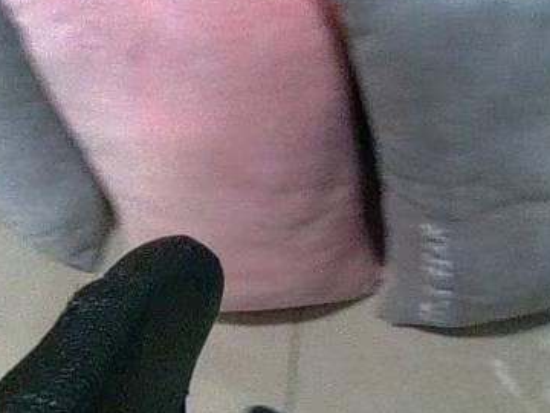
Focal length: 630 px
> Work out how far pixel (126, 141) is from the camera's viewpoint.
503 millimetres
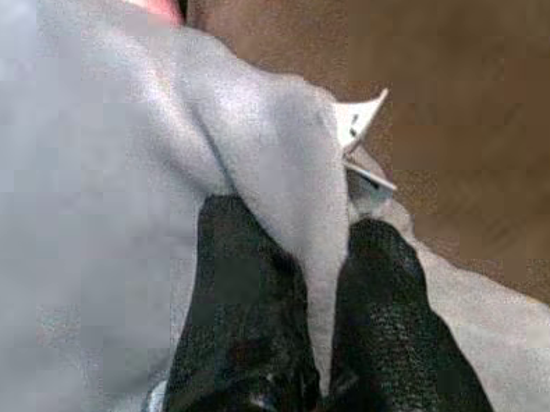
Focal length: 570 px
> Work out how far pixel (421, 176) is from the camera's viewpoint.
213 millimetres
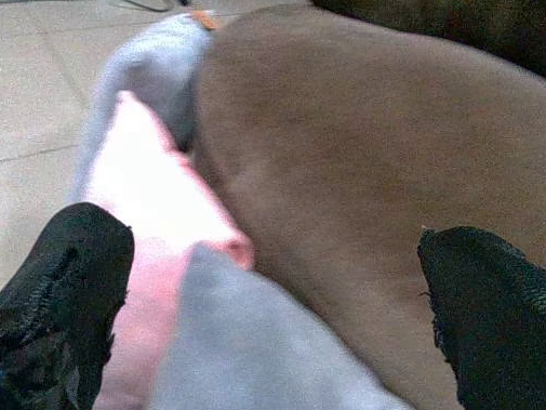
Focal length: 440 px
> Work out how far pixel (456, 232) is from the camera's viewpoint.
94 millimetres
